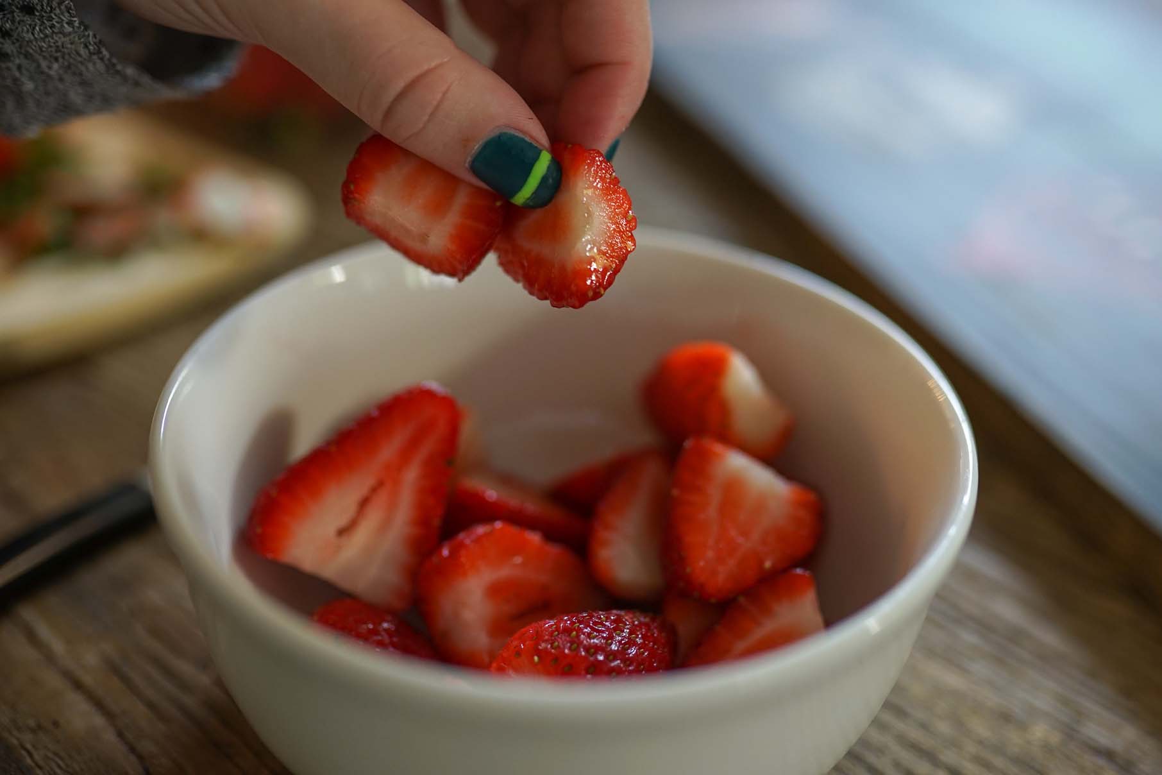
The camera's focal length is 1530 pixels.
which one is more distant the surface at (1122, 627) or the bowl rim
surface at (1122, 627)
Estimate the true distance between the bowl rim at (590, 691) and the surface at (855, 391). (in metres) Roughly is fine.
0.12
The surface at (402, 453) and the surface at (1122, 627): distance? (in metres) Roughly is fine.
0.18
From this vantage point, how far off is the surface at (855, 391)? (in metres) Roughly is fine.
0.35
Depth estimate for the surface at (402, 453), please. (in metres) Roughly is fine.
0.34
